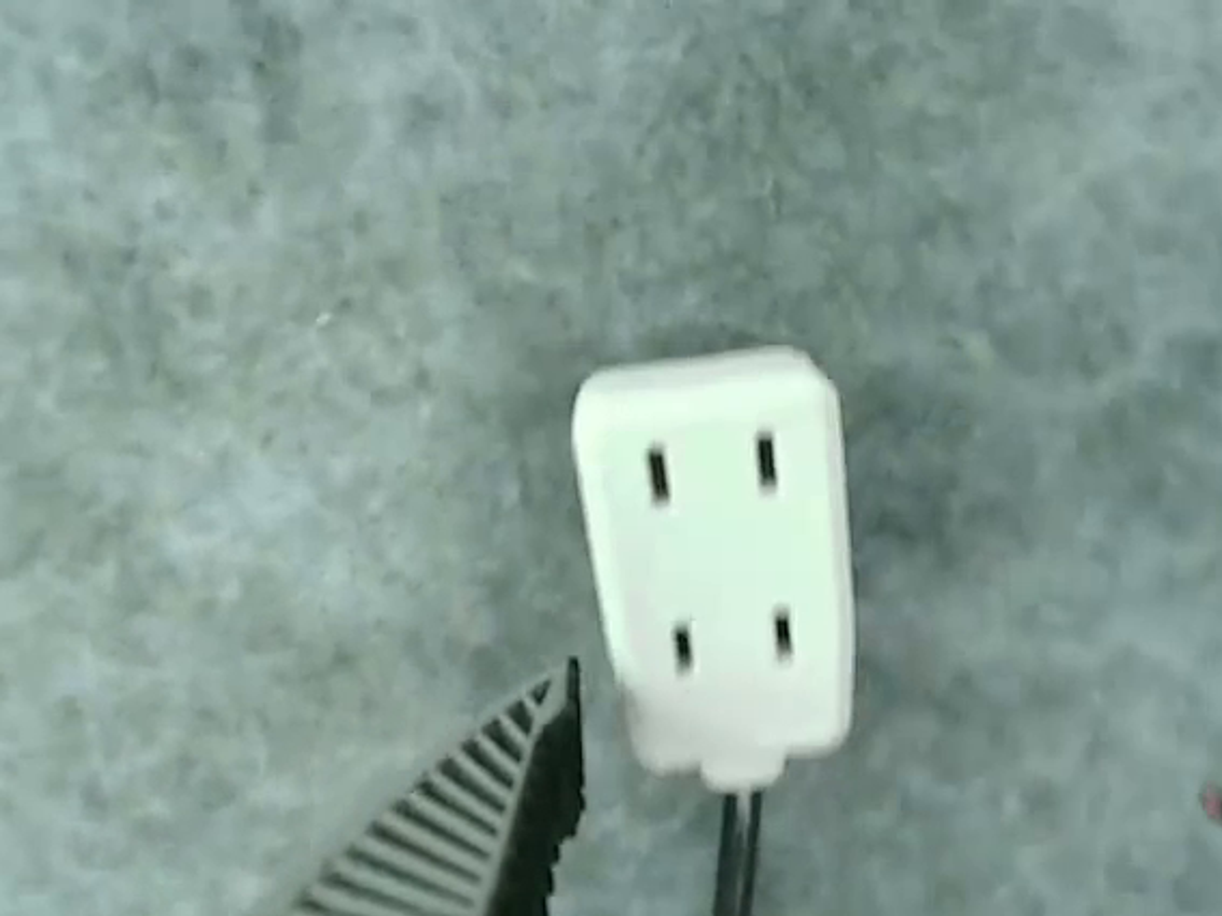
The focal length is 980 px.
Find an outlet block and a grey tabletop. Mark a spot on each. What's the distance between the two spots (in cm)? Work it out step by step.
Outlet block: at (712, 561), depth ~ 10.2 cm
Grey tabletop: at (261, 259), depth ~ 10.6 cm
Difference in the image plane ~ 5.8 cm
Depth difference = 10.6 - 10.2 = 0.4 cm
Distance = sqrt(difference in the image plane**2 + depth difference**2) = sqrt(5.8**2 + 0.4**2) = 5.8 cm
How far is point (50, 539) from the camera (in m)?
0.11
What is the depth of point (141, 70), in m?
0.10
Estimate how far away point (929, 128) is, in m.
0.11
